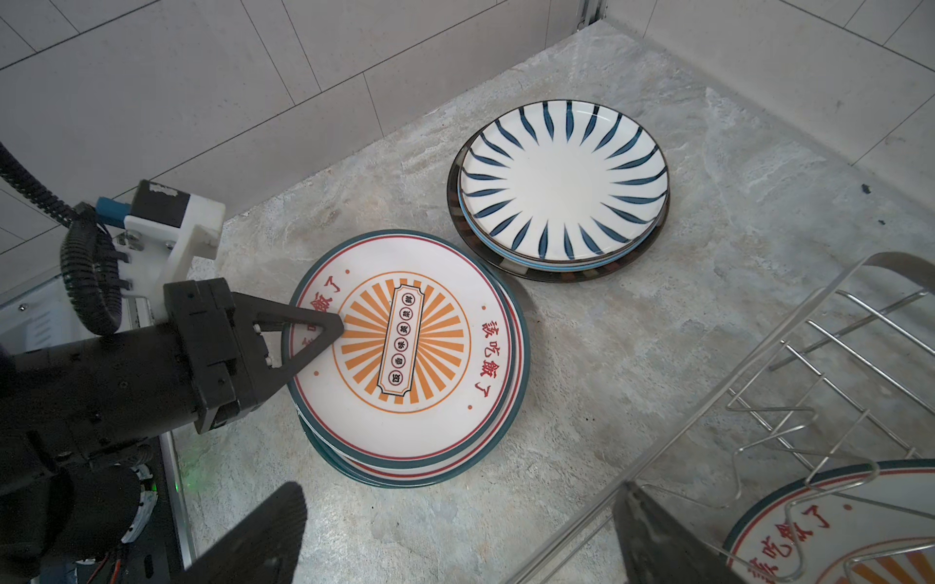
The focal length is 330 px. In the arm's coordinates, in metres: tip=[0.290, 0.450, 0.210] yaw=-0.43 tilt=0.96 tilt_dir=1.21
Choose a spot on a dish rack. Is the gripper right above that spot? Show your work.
Dish rack: at (819, 404)
Going straight down, the gripper lands at: (478, 499)
Offset right in the picture ≈ 0.276 m
Offset up in the picture ≈ 0.066 m
Picture right, in the arm's axes = (cos(yaw), sin(yaw)) = (cos(-0.43), sin(-0.43)) = (0.909, -0.417)
Picture up, in the arm's axes = (-sin(yaw), cos(yaw)) = (0.417, 0.909)
Move = offset right · picture right + offset up · picture up = 0.276 · (0.909, -0.417) + 0.066 · (0.417, 0.909) = (0.278, -0.055) m
New position = tip + move = (0.290, 0.450) + (0.278, -0.055) = (0.568, 0.395) m
Distance to move = √(0.278² + (-0.055)²) = 0.283 m
Lined up (within 0.02 m)? 0.283 ≥ 0.02, so no
